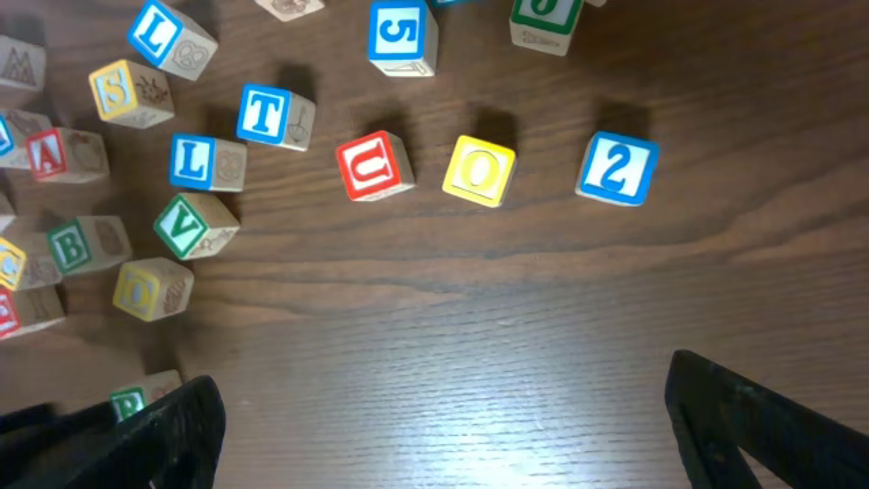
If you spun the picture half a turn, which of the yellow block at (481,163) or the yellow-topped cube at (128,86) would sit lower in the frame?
the yellow-topped cube
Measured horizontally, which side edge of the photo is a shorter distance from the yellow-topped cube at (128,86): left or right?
left
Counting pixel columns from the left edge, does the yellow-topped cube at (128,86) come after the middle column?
no
